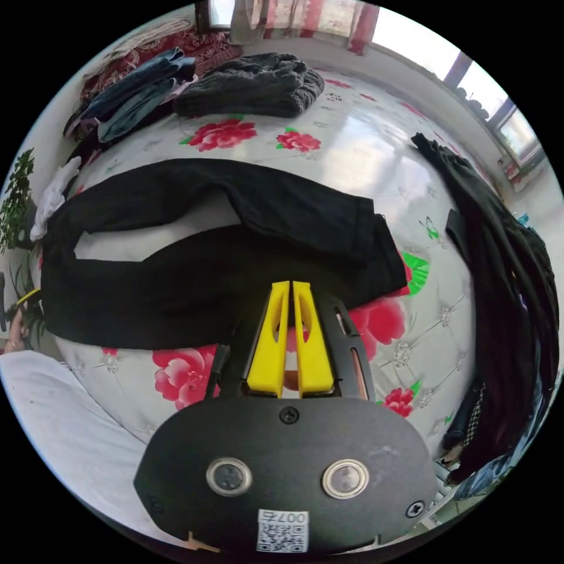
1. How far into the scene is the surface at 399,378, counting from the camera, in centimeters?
20.1 centimeters
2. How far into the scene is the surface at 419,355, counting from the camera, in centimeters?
20.9 centimeters
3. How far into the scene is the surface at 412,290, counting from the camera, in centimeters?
22.7 centimeters
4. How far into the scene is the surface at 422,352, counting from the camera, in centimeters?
21.1 centimeters
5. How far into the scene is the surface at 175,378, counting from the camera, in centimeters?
18.8 centimeters
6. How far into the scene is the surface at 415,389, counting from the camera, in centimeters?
19.8 centimeters
